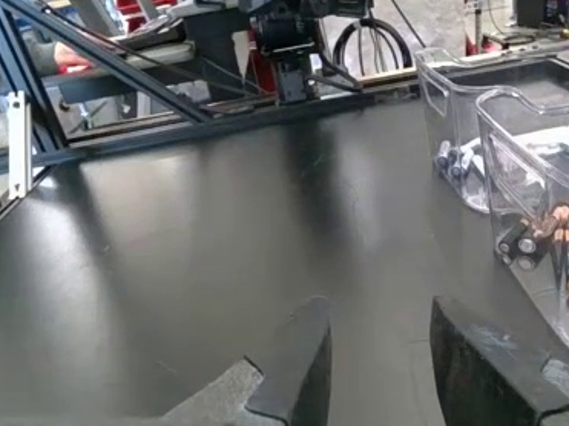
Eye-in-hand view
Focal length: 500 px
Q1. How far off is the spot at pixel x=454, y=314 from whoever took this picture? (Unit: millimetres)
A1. ~95 mm

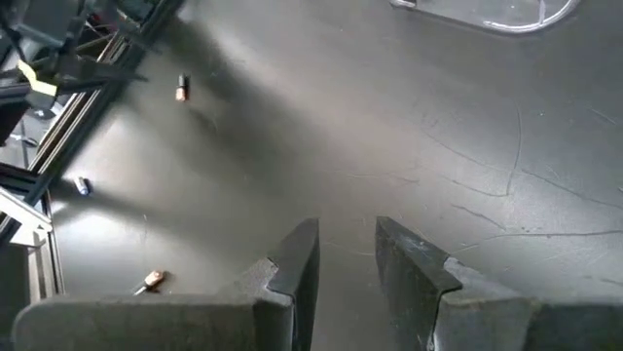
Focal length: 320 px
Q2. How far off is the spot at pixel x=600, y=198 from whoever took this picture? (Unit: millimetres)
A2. ~159 mm

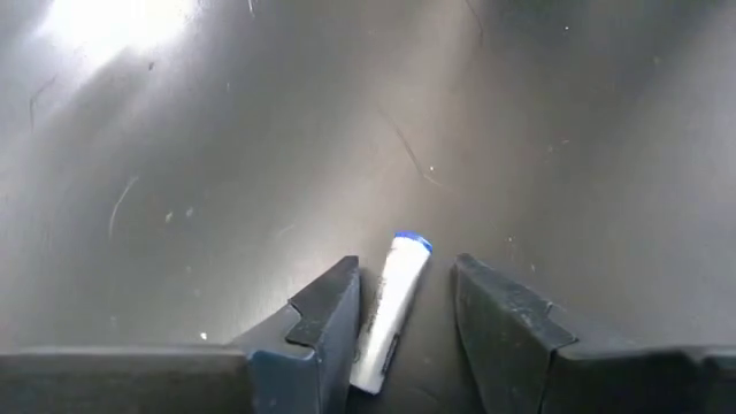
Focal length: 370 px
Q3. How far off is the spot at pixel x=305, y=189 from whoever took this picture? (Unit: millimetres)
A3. ~87 mm

